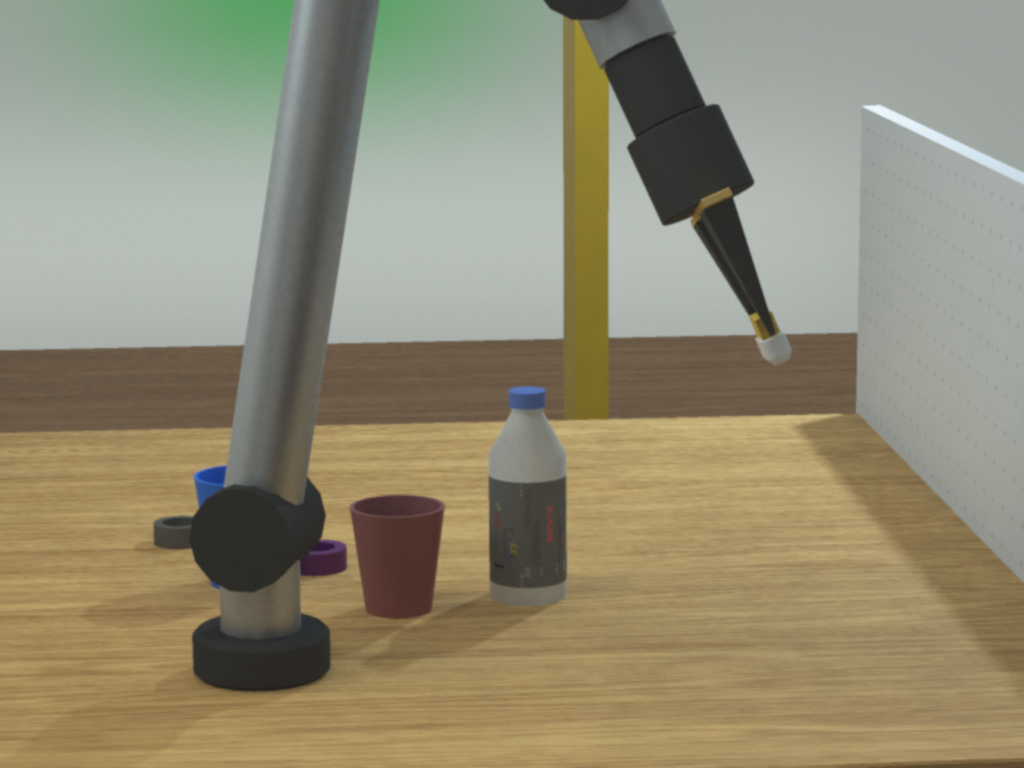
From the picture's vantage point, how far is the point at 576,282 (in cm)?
367.5

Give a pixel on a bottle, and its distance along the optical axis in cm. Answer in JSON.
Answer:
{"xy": [527, 506], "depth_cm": 225.6}

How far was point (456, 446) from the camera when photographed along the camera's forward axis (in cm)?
285.7

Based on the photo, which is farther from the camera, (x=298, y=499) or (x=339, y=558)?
(x=339, y=558)

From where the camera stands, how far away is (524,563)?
2.265 metres

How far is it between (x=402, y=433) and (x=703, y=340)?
410.9cm

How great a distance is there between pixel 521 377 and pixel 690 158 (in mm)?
4602

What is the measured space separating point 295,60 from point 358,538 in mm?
440

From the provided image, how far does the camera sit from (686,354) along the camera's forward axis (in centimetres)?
680.0

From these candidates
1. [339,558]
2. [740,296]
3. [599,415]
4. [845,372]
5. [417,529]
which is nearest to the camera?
[740,296]

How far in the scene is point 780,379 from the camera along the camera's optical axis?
255.39 inches

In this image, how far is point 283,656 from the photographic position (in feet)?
6.714

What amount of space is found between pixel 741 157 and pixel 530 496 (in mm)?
418

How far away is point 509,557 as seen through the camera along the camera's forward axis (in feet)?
7.441

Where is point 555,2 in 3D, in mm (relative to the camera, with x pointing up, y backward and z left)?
(266, -1945, -30)

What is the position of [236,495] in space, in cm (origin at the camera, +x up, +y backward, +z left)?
(-8.1, -202.9, 20.1)

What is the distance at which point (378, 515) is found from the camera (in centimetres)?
227.8

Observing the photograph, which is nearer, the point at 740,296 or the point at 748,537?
the point at 740,296
